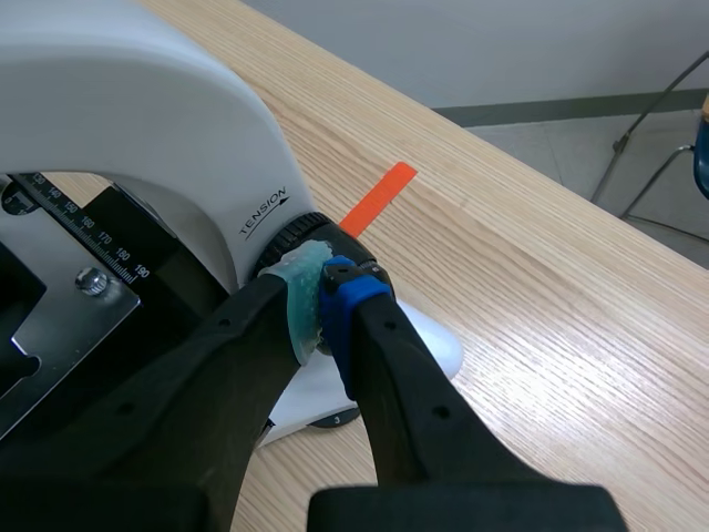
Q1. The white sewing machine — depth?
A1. 122 millimetres

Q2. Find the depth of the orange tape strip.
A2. 386 millimetres

